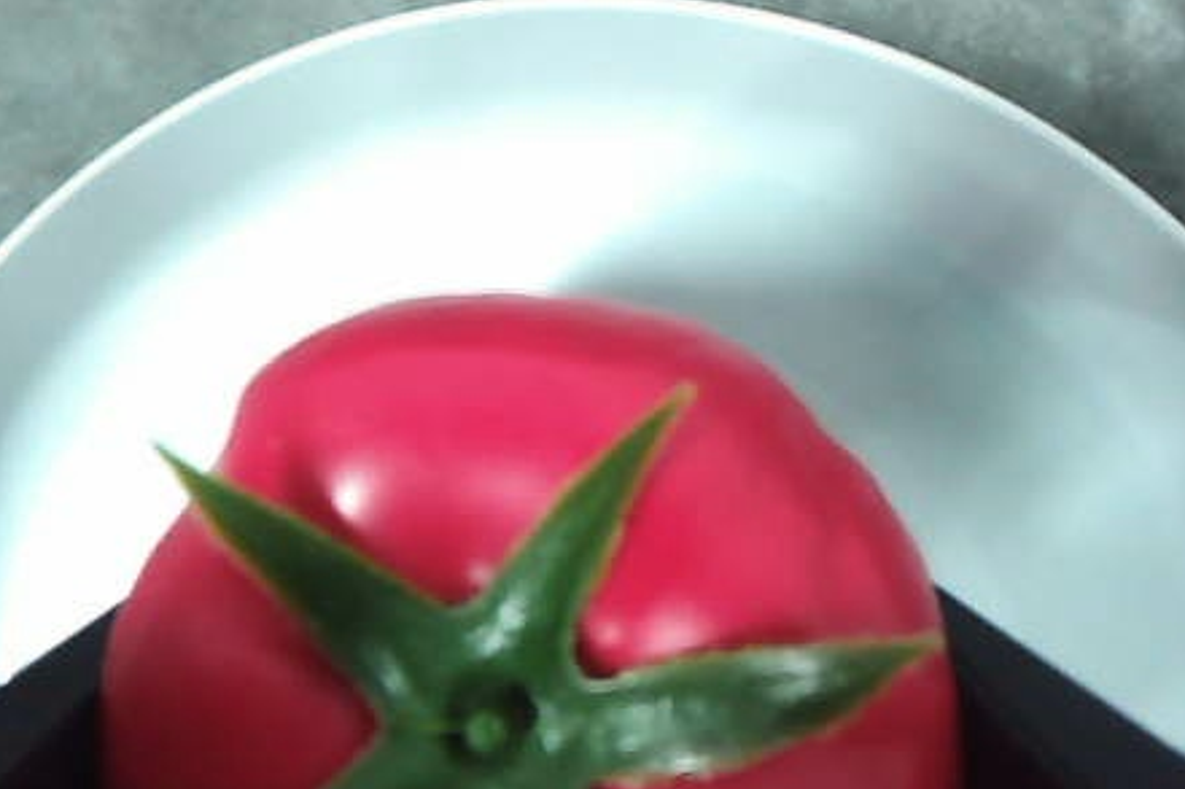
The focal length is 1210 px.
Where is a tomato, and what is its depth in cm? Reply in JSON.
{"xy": [424, 434], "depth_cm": 8.8}
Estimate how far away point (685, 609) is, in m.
0.082
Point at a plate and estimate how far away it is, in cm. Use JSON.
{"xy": [1110, 453], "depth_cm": 14.1}
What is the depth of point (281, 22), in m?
0.164
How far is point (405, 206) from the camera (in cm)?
15.4
